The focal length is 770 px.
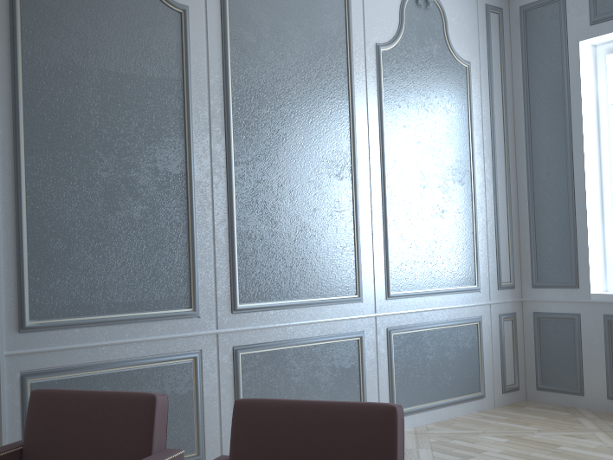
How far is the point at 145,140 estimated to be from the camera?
3407 mm

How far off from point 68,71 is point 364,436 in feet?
6.90

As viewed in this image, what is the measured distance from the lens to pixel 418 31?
15.0ft

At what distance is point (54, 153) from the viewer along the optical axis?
3143 mm

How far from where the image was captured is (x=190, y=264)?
11.5 ft

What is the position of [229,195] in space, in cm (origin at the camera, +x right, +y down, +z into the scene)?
(-37, -17, 367)

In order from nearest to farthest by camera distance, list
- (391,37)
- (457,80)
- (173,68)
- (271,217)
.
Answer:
1. (173,68)
2. (271,217)
3. (391,37)
4. (457,80)

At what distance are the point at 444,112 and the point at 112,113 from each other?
217cm

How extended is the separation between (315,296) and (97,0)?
5.79 ft

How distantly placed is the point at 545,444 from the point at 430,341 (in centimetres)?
89

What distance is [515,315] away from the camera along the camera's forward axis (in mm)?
5000

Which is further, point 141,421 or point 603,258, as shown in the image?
point 603,258

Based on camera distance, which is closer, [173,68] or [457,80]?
[173,68]

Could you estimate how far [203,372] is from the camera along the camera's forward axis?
353 cm

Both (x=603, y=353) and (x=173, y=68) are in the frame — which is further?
(x=603, y=353)

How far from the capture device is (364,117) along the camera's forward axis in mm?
4259

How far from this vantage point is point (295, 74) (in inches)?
156

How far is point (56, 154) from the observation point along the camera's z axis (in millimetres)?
3150

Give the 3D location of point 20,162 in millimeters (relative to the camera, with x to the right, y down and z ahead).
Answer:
(-1136, -268, 3039)

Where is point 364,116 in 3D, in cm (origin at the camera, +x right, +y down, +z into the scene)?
(32, -63, 425)

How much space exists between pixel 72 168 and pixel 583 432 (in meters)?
2.95

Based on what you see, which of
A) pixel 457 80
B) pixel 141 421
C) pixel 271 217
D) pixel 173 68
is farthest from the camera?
pixel 457 80

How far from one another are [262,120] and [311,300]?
94cm
